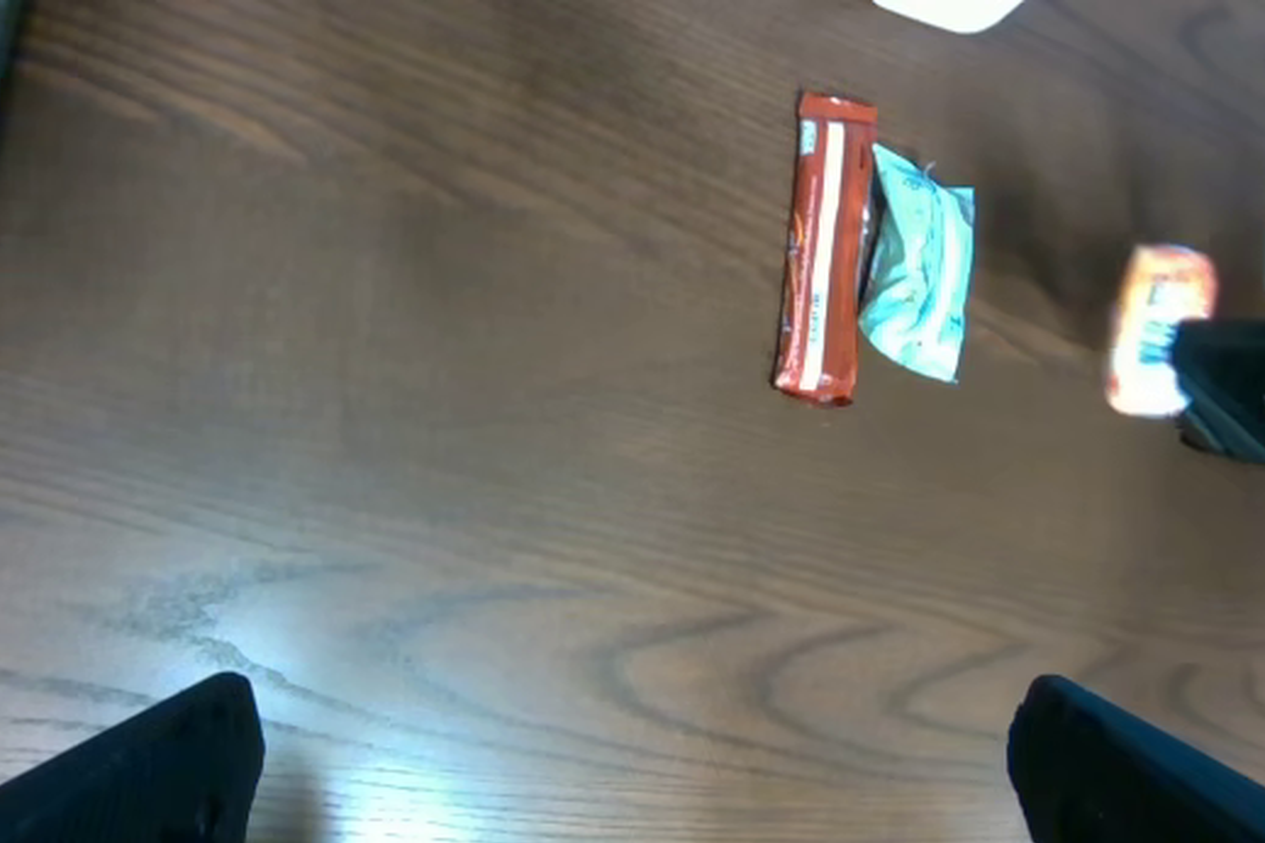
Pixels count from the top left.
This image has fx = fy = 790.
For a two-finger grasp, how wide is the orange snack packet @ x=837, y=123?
40 mm.

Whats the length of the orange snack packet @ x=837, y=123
174 mm.

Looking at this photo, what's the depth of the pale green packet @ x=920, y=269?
447 mm.

